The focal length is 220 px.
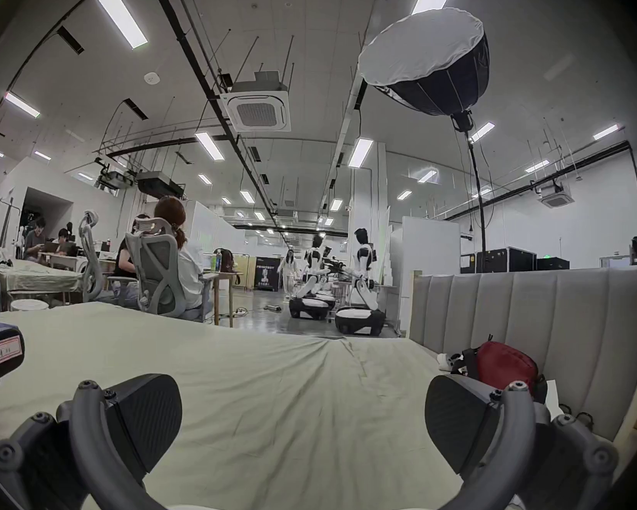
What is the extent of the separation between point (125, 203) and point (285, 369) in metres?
8.36

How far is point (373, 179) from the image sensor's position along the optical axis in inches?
251.90

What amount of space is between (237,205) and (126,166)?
456.2 cm

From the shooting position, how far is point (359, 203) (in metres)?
6.41

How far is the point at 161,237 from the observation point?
114.2 centimetres

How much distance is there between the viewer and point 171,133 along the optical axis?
16.825 feet

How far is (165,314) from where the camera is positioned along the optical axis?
4.038 feet

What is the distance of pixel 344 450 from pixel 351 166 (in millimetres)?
5360

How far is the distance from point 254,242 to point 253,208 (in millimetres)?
1392

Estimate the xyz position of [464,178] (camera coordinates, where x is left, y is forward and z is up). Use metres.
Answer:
(-5.455, 6.770, 2.903)

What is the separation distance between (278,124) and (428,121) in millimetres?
4121

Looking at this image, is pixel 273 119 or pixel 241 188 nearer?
pixel 273 119

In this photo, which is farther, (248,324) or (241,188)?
(241,188)

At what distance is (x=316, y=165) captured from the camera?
23.496 ft

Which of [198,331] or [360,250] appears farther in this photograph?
[360,250]

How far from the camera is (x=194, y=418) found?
29.9 centimetres

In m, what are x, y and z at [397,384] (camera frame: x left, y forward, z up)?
(-0.244, 0.557, -0.383)

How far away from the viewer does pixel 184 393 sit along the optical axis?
37.7cm

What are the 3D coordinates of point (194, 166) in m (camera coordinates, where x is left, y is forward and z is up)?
(4.374, 6.646, 3.257)

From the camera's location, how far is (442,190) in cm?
707.8

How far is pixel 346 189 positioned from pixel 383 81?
261.74 inches

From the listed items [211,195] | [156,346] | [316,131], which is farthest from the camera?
[211,195]

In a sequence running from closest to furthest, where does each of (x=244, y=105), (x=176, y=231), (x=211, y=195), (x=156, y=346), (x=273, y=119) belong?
(x=156, y=346) → (x=176, y=231) → (x=244, y=105) → (x=273, y=119) → (x=211, y=195)
